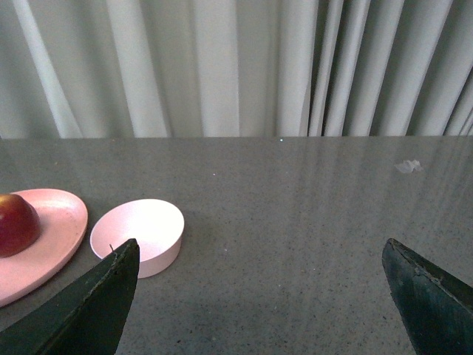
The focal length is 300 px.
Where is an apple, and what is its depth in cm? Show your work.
Position in the image: (20, 227)
Edge pixels: (20, 196), (20, 251)
Size in the image = 251 − 196 = 55 px
Physical size ≈ 7.7 cm
Depth = focal length × physical size / size in the image = 300 × 7.7 / 55 = 42.0 cm
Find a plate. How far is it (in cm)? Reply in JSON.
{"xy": [61, 211], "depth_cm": 48.3}
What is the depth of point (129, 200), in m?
0.52
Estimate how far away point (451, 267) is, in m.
0.39
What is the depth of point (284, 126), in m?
0.71
